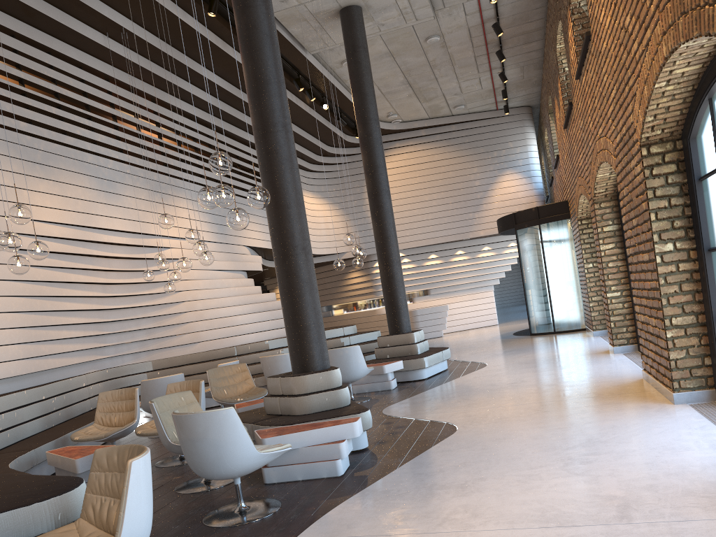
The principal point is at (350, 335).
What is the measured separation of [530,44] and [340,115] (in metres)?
4.65

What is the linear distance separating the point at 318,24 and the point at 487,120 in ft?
27.8

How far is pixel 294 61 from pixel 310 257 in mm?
7130

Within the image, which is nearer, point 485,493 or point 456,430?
point 485,493

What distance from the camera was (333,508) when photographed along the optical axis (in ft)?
12.9

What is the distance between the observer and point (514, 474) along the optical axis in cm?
404

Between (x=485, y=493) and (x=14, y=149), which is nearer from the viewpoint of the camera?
(x=485, y=493)

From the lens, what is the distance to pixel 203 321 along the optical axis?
1065cm

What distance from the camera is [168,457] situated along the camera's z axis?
6.49 metres

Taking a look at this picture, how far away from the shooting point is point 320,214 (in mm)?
17597

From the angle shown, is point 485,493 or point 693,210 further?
point 693,210

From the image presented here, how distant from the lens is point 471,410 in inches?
251

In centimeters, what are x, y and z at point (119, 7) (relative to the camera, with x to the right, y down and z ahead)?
(-313, -445, 837)

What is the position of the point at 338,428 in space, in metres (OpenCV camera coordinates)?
(-0.10, 0.73, 4.78)

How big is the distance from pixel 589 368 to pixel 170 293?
19.0 feet

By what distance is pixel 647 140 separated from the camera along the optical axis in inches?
203

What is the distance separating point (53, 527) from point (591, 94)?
23.9 feet

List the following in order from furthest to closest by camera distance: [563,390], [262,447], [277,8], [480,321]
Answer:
1. [480,321]
2. [277,8]
3. [563,390]
4. [262,447]

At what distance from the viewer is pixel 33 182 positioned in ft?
24.4

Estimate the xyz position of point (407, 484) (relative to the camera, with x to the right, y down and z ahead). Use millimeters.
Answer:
(383, 1015, 4181)

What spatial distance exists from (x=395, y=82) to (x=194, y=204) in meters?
5.87

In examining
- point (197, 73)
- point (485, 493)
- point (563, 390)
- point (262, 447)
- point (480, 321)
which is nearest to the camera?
point (485, 493)

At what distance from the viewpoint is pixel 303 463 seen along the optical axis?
4.73 metres
